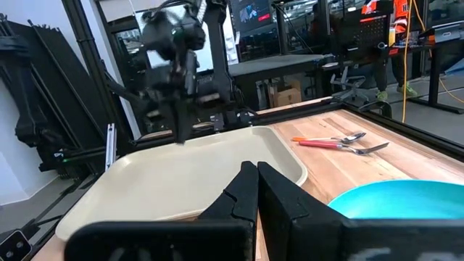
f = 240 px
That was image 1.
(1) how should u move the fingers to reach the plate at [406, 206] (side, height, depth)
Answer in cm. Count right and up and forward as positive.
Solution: [+22.3, -15.1, +16.8]
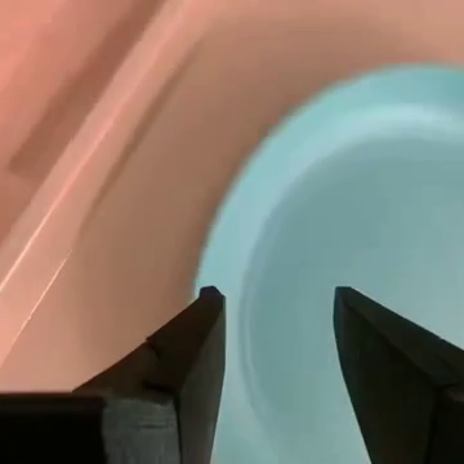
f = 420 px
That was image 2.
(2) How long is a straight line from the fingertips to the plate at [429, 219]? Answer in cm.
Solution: 15.2
